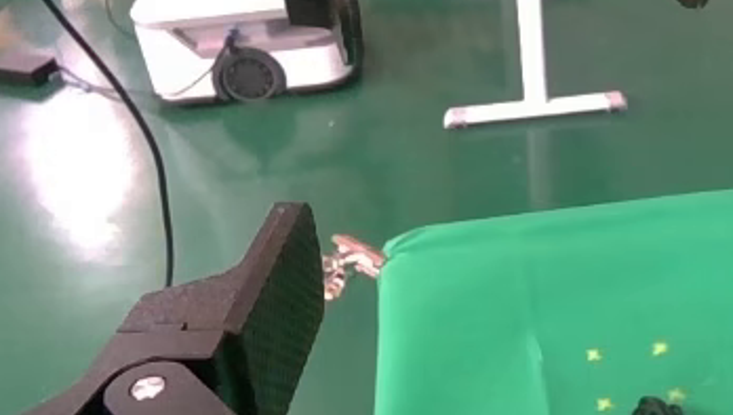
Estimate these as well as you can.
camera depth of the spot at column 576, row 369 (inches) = 30.5
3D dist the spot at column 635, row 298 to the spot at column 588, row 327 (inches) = 2.4
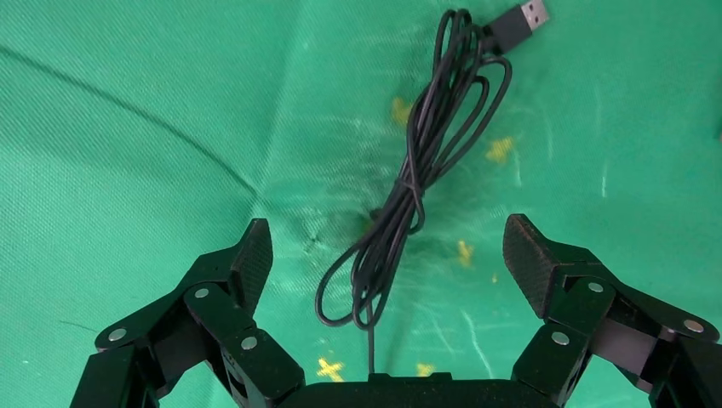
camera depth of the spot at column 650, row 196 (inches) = 8.8
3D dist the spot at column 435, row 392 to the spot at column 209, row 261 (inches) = 3.1
